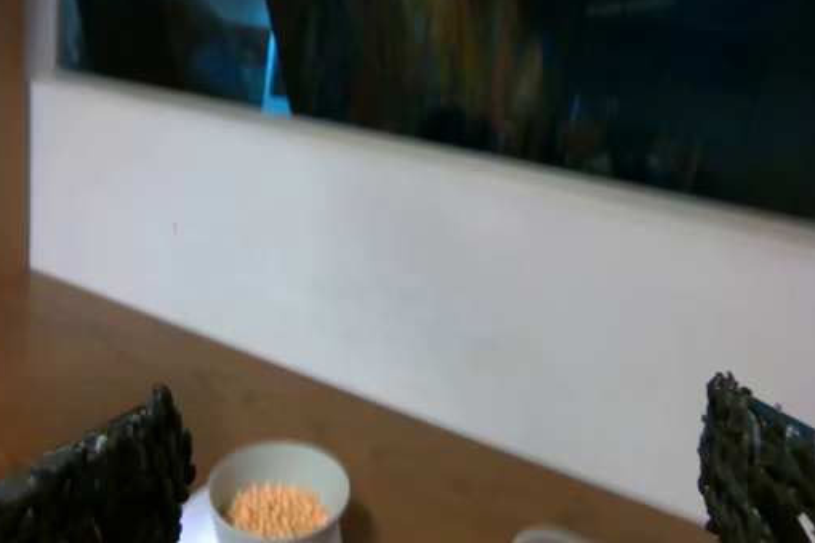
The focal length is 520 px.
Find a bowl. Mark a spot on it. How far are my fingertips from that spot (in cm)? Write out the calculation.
Where the fingertips would meet: at (434, 443), depth ≈ 9.5 cm
Bowl: at (297, 463), depth ≈ 50.3 cm
Forward = object depth - fingertip depth = 50.3 - 9.5 = 40.8 cm
Right of the fingertips ≈ -13.4 cm
Down from the fingertips ≈ 17.1 cm
Straight-line distance = sqrt(forward^2 + right^2 + down^2) = sqrt(40.8^2 + (-13.4)^2 + 17.1^2) = 46.2 cm
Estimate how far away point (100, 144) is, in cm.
90.1
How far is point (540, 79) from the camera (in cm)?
68.0
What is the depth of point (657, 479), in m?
0.660
